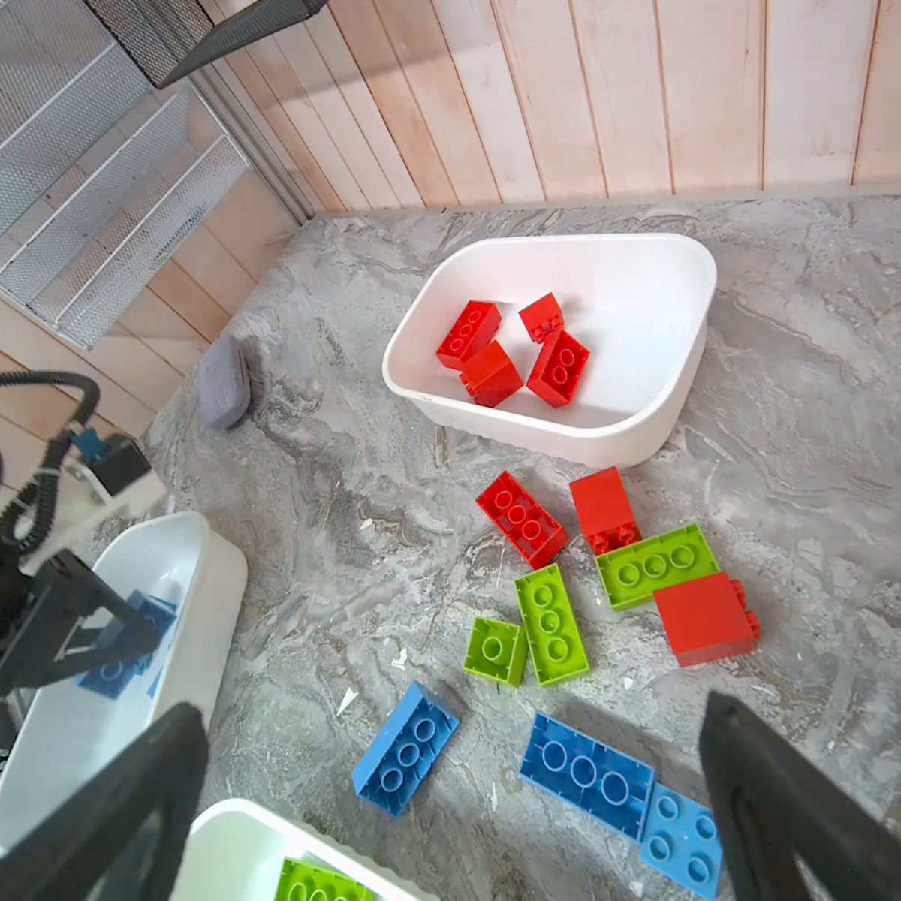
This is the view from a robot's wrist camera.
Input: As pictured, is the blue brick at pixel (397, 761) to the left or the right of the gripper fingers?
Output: left
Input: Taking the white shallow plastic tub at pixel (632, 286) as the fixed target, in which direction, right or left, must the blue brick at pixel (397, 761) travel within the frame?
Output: right
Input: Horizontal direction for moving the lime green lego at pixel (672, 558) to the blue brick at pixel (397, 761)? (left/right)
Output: left
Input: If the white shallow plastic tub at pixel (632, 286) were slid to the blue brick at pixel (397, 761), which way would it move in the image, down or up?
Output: down
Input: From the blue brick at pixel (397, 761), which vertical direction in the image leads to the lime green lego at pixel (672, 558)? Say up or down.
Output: up
